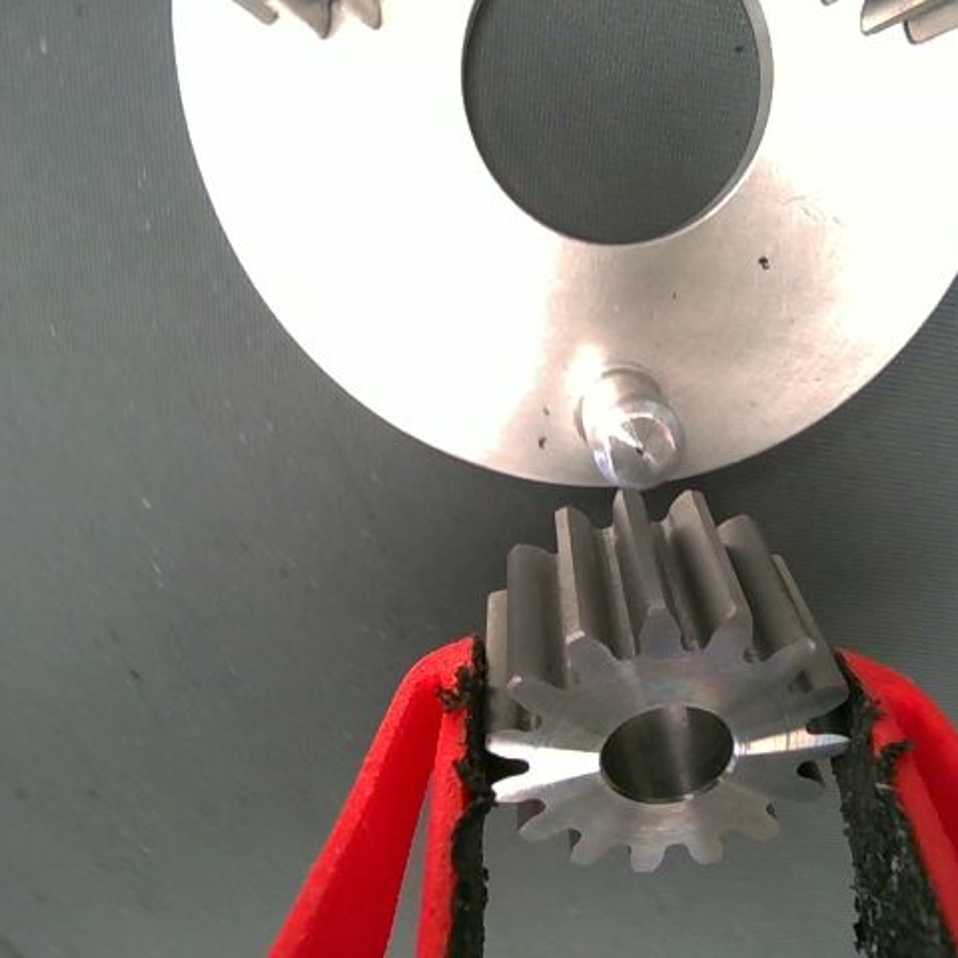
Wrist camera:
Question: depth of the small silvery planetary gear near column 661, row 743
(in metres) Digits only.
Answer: 0.091

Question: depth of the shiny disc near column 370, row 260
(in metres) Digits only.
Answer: 0.128

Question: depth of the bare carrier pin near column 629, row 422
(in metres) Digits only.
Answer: 0.120

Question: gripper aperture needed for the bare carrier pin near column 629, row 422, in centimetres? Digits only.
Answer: 1.4

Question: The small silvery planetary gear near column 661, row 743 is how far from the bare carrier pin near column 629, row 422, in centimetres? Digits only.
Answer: 4.9

